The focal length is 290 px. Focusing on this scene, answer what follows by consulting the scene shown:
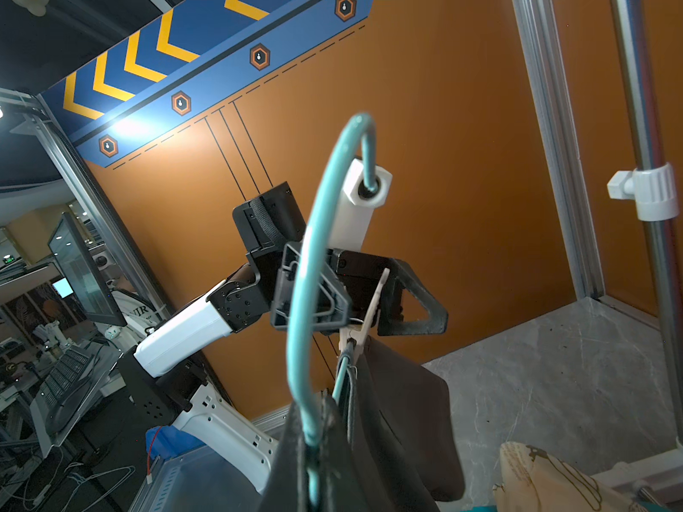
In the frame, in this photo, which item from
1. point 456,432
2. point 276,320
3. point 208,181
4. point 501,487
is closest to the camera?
point 276,320

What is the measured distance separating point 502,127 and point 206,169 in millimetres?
672

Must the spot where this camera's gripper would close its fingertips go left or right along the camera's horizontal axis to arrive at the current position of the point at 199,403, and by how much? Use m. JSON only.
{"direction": "left", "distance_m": 0.215}

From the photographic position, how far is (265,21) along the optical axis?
563mm

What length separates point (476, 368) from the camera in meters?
0.709

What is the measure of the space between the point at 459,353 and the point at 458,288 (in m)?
0.153

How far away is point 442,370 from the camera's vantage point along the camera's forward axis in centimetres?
74.3

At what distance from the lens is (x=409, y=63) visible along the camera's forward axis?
0.613 meters

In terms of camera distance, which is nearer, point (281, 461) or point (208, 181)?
point (281, 461)

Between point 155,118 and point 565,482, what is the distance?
35.03 inches

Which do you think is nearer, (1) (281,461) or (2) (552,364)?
(1) (281,461)

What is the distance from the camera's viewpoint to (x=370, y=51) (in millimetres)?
599

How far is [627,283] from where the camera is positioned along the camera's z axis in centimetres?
70.8

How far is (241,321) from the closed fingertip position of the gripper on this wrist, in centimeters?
26.4

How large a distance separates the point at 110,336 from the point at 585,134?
43.90 inches

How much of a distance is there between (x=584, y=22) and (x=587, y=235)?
1.367ft

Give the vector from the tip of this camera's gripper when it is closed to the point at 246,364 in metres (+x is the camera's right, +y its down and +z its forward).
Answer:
(-0.263, 0.236, 0.697)

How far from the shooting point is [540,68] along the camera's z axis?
62.5 cm

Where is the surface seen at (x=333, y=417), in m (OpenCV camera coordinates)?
(-0.003, 0.043, 0.083)

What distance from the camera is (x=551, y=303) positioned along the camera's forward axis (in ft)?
2.651

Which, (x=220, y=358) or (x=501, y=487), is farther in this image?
(x=220, y=358)

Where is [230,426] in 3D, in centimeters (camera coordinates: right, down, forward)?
(-18.1, 25.7, 45.2)

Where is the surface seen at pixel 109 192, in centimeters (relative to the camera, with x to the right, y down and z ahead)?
(-55.1, -14.1, 62.5)

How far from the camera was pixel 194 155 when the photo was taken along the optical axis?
0.620m

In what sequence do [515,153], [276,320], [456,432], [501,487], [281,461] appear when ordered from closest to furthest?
[281,461]
[276,320]
[501,487]
[456,432]
[515,153]

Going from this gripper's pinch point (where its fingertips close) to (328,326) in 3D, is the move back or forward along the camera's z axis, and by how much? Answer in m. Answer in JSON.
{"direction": "forward", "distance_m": 0.085}

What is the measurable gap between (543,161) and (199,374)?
82.7 centimetres
